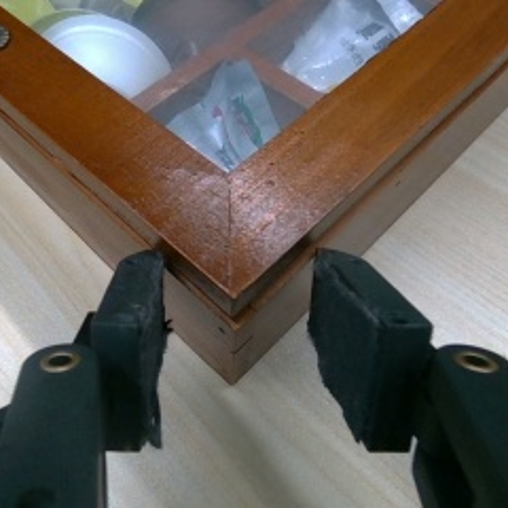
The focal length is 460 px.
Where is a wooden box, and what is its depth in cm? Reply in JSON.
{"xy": [238, 225], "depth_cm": 8.2}
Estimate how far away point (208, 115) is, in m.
0.13
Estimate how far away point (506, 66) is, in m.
0.13
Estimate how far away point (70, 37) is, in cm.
14.4
